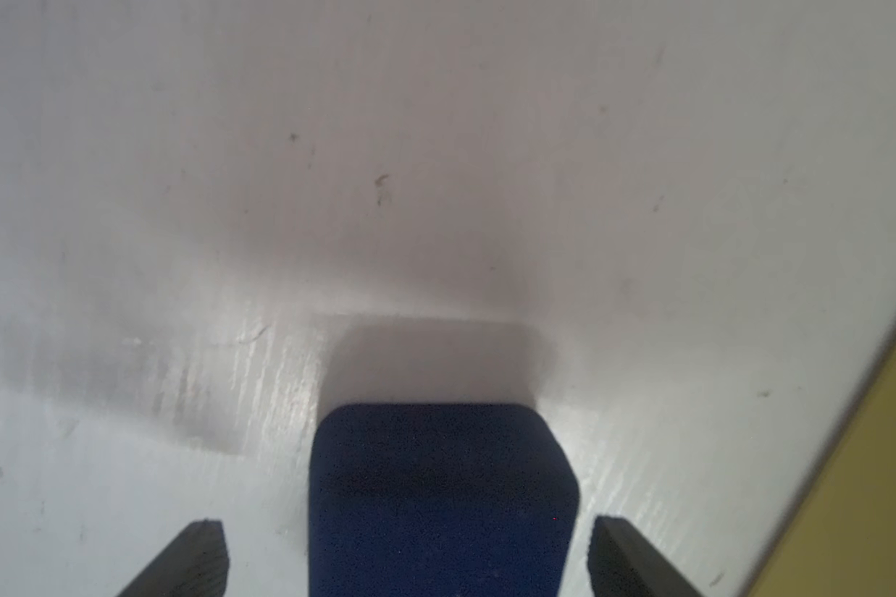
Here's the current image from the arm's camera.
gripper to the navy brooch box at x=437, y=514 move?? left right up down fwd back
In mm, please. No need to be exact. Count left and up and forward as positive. -9, 12, -5
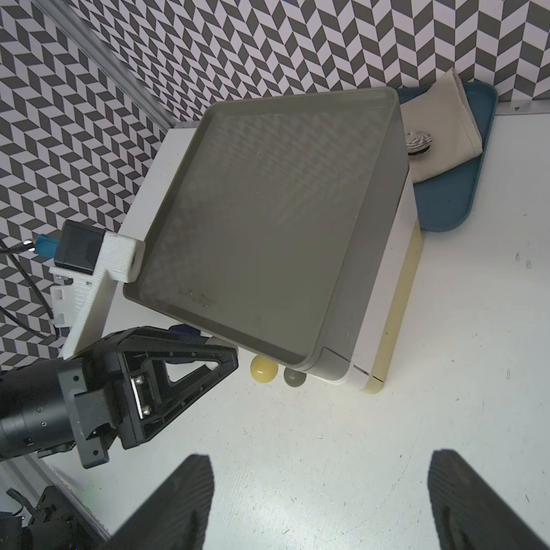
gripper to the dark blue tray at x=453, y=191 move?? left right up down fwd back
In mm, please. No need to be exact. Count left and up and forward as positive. -197, 13, 354
